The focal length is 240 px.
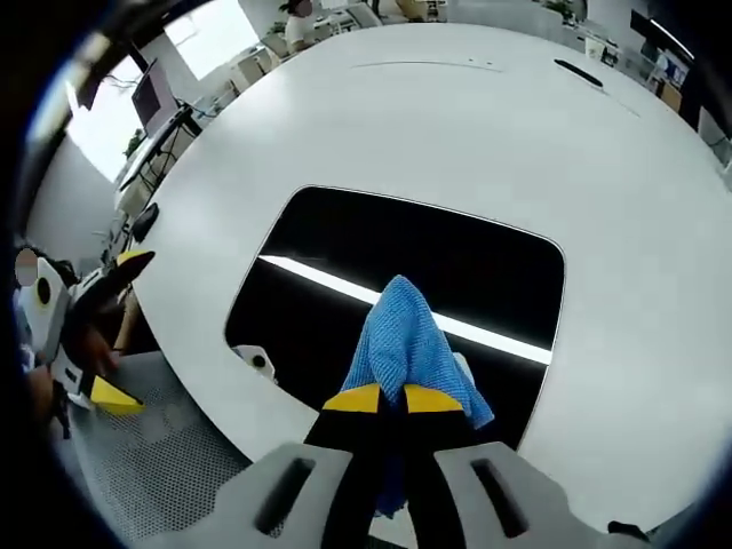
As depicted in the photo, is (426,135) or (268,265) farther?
(426,135)

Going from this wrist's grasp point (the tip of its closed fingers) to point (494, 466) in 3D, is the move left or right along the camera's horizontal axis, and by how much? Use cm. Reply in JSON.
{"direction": "right", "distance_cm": 2.2}

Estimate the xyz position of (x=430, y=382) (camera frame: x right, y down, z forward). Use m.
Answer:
(0.024, 0.048, 0.100)

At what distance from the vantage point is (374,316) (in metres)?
0.118

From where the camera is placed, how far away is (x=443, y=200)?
0.564 ft

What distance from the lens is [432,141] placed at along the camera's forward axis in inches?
8.00

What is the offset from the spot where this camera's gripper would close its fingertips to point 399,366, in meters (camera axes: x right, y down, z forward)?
(-0.001, -0.016, -0.027)

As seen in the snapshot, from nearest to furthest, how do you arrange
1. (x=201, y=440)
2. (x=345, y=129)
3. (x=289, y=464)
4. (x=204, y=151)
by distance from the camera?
(x=289, y=464) < (x=201, y=440) < (x=345, y=129) < (x=204, y=151)

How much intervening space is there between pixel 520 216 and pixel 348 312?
14.3cm

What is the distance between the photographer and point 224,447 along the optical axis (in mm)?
139

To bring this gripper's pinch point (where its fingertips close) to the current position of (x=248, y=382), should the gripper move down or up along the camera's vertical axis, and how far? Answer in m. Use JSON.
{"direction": "down", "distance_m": 0.028}

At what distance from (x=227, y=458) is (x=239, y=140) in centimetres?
46.3

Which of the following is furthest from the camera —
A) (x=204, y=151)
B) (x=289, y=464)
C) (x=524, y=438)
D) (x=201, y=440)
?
(x=204, y=151)

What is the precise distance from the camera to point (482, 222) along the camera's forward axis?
15.4 cm

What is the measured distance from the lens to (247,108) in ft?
1.375

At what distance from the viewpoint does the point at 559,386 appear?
0.105m

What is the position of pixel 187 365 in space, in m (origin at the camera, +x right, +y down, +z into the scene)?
(-0.196, 0.092, 0.178)

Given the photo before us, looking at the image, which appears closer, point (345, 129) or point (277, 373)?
point (277, 373)

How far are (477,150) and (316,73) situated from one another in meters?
0.470

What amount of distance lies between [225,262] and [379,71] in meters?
0.403

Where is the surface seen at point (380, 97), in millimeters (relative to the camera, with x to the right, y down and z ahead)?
(4, -246, 264)

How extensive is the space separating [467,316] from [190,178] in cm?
51.9

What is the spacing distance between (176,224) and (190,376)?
25.7 centimetres

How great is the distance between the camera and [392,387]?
95 mm

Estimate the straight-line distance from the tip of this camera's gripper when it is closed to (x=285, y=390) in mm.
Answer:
79

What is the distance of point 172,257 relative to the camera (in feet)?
0.824

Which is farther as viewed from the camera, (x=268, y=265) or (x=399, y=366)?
(x=268, y=265)
